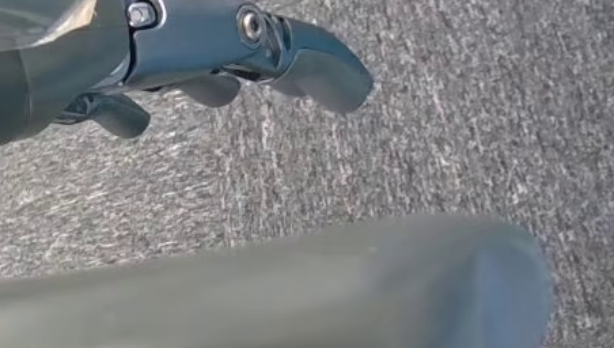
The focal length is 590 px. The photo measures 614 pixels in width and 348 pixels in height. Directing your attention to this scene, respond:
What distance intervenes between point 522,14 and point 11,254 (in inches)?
23.66

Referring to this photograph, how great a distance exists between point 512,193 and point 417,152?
9.2 centimetres

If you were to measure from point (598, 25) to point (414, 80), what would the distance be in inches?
6.57

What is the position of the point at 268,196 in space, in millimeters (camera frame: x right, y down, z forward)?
(-41, 23, 599)

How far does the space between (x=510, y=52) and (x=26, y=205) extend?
546 millimetres

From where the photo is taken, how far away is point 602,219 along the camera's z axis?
0.527m

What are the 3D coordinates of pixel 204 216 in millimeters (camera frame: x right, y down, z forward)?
(-108, 45, 605)

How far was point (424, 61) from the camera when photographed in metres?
0.622

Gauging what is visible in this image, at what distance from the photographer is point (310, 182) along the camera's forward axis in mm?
594

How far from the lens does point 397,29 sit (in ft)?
2.111

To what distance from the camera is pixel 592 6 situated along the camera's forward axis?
607 millimetres

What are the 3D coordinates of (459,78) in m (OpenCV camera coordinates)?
(0.144, -0.091, 0.607)

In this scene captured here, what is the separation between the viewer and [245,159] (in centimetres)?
62.0

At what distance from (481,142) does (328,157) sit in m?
0.142

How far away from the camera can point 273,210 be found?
1.943ft

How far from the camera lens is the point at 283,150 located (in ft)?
2.016

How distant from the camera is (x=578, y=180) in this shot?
545 mm

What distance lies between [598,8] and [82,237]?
1.847 ft
